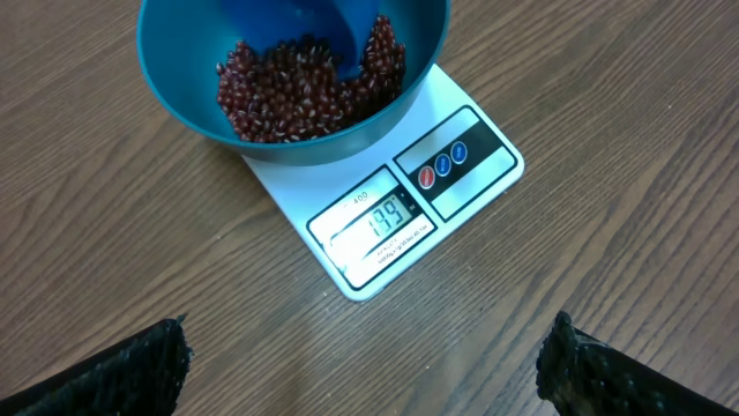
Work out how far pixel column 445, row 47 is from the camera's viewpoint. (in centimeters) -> It's 30.4cm away.
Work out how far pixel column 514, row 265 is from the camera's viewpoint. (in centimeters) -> It's 24.8cm away.
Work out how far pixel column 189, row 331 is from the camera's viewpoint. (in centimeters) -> It's 24.7cm away.
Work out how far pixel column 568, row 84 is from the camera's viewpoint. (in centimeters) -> It's 28.7cm away.
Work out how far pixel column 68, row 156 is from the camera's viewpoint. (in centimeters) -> It's 29.4cm away.
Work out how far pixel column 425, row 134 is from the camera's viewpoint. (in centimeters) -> It's 25.8cm away.
